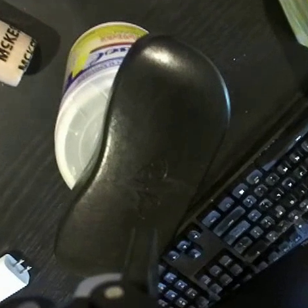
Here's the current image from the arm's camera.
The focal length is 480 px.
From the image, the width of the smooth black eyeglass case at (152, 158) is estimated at 2.5 in.
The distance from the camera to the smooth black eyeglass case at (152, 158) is 11.1 in.
